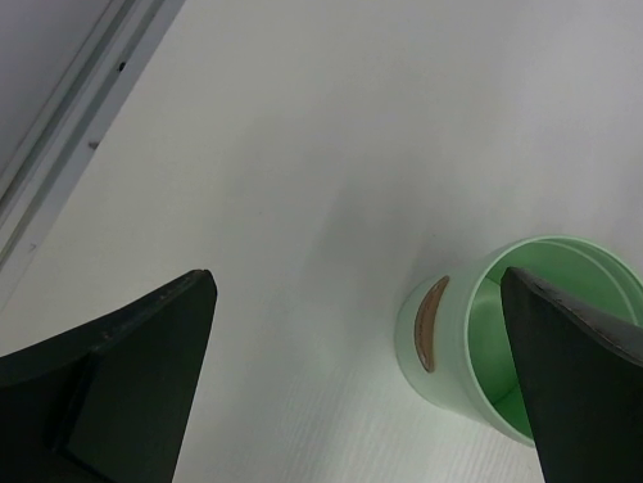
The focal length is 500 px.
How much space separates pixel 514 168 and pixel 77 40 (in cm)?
39.0

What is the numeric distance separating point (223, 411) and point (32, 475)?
304 mm

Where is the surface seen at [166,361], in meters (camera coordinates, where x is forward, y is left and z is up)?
(0.117, 0.035, -0.027)

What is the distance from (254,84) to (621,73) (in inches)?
13.12

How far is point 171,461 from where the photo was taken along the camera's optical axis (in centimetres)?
12.2

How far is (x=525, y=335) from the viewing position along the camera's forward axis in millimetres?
126

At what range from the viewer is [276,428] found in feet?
1.192

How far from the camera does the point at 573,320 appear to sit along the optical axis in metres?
0.098

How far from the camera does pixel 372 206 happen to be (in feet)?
1.304

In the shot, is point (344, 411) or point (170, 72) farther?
point (170, 72)

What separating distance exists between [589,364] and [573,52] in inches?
17.20

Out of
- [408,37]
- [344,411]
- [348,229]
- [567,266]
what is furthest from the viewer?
[408,37]

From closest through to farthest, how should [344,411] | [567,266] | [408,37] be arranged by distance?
[567,266] < [344,411] < [408,37]

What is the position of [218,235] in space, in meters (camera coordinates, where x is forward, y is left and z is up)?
(0.386, 0.077, 0.005)

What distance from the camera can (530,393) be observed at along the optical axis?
0.123m

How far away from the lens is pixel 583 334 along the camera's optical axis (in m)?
0.093

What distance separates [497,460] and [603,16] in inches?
16.02

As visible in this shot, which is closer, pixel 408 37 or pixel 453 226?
pixel 453 226

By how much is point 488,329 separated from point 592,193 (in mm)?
154

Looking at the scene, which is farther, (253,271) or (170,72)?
(170,72)

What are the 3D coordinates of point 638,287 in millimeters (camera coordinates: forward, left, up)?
(243, -160, -23)

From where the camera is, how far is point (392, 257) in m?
0.391

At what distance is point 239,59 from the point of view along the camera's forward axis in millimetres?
414
